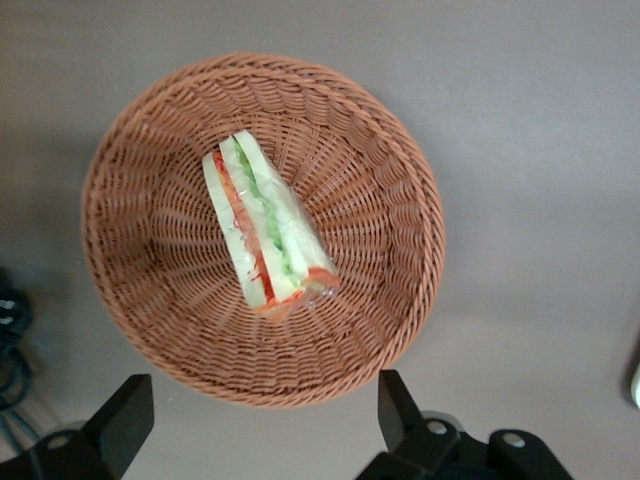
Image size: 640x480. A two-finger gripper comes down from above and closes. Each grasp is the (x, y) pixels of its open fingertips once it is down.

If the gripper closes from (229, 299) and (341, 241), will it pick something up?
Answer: Yes

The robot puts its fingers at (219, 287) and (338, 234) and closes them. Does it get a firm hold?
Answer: Yes

